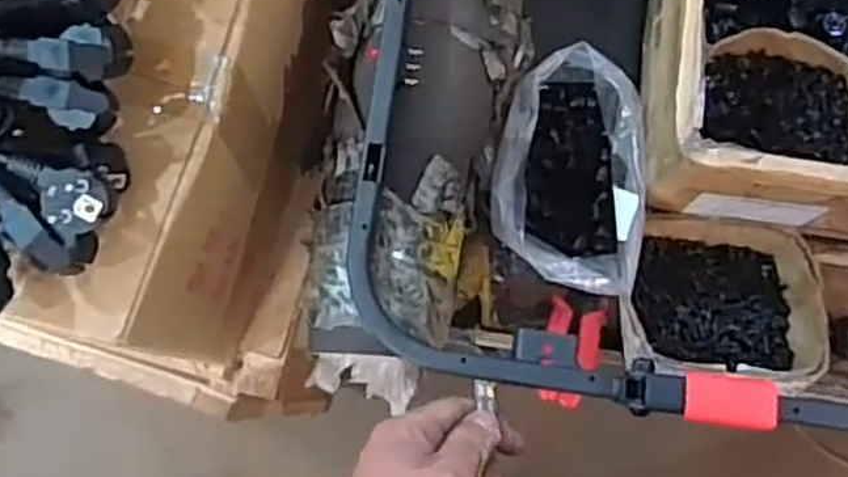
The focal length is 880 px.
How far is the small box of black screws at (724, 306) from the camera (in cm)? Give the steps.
Opposite edges: (618, 307), (825, 307)
True size ≈ 17.3 cm
Size in pixels = 825 − 618 = 207 px
Depth = focal length × true size ÷ size in pixels = 880 × 17.3 ÷ 207 = 73.5 cm
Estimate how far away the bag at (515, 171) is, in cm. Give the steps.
Opposite edges: (584, 42), (559, 288)
True size ≈ 20.7 cm
Size in pixels = √((584 − 559)² + (288 − 42)²) = 247 px
Depth = focal length × true size ÷ size in pixels = 880 × 20.7 ÷ 247 = 73.7 cm
